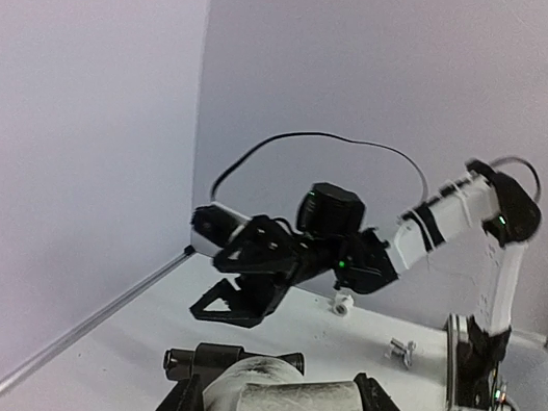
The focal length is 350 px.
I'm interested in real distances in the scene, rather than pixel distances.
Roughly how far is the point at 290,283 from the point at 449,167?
49.8 centimetres

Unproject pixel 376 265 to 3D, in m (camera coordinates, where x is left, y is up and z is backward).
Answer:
(-0.132, -0.077, -0.438)

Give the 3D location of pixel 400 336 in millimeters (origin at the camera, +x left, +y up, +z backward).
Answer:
(-290, -299, -737)

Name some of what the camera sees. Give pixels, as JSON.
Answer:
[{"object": "dark faucet", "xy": [230, 361]}]

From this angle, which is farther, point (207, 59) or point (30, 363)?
point (207, 59)

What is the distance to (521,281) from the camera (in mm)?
686

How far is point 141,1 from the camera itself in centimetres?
59.9

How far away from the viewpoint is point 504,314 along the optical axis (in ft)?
1.668

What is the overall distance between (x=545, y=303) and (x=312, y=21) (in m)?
0.869

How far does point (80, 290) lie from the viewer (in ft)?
2.134

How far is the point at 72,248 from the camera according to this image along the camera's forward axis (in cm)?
61.4

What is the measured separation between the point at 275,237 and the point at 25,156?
0.434m

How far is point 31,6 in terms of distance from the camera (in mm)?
395

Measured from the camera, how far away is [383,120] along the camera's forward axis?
71.8 centimetres

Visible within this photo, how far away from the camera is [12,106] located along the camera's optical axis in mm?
427

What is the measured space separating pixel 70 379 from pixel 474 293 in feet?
2.925

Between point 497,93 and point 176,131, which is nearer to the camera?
point 497,93

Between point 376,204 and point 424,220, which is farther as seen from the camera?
point 376,204
